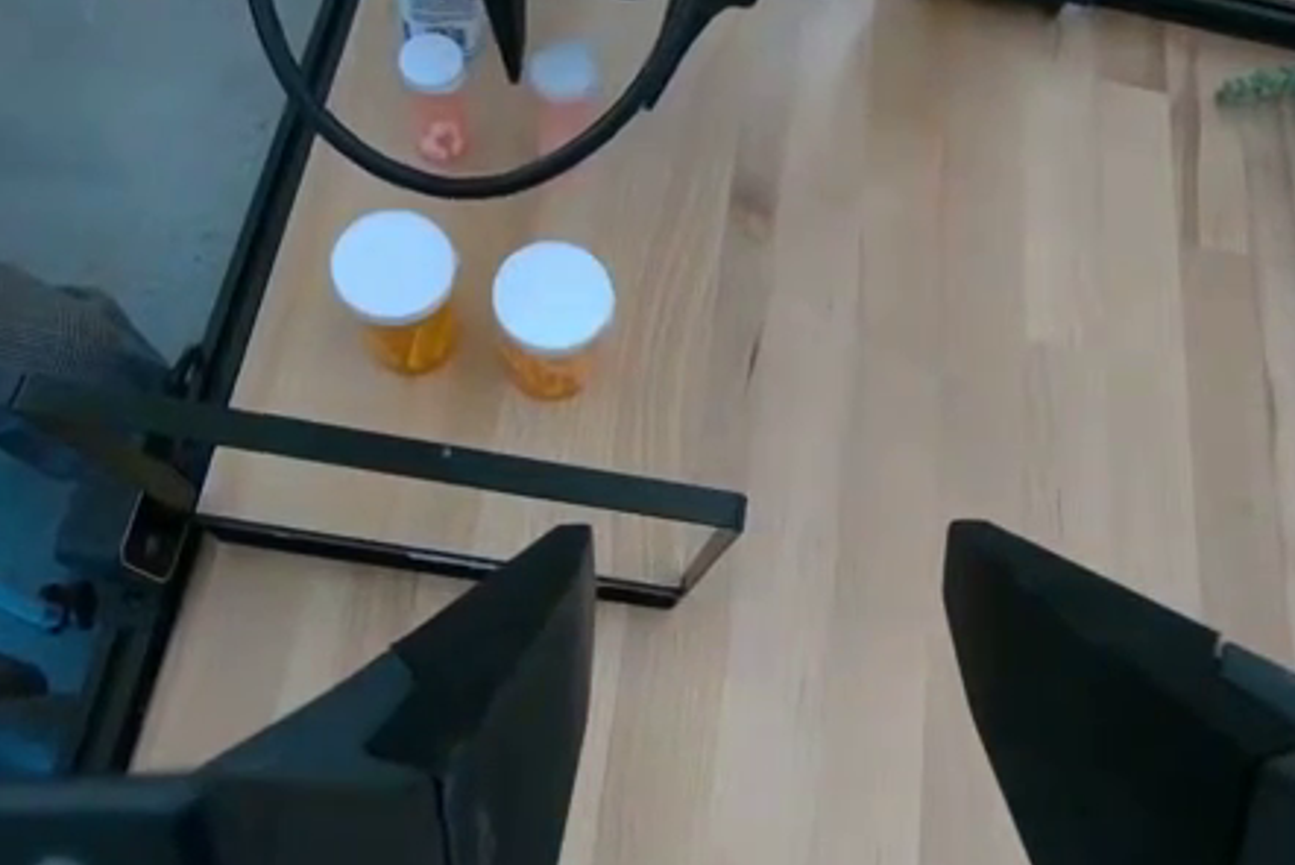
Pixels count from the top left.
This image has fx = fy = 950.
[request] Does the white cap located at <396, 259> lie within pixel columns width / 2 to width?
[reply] no
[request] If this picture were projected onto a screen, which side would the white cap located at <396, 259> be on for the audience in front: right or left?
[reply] left
